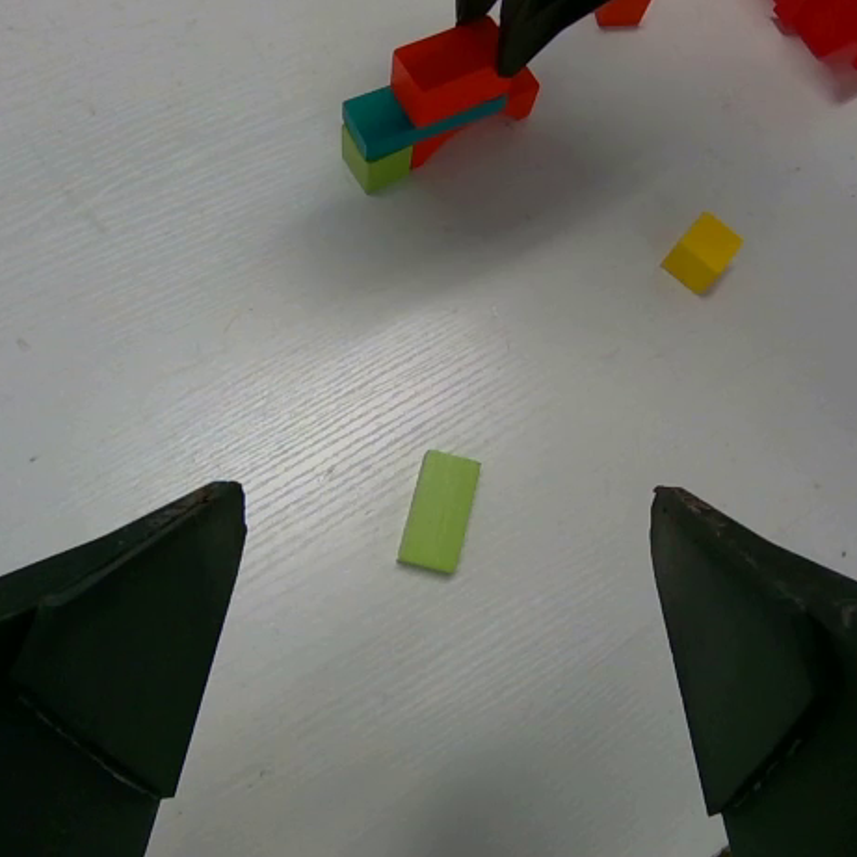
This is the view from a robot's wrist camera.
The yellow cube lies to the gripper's right.
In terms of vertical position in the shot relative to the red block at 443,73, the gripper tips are further down.
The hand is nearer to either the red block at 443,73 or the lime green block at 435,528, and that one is the lime green block.
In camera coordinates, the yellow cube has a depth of 14 inches.
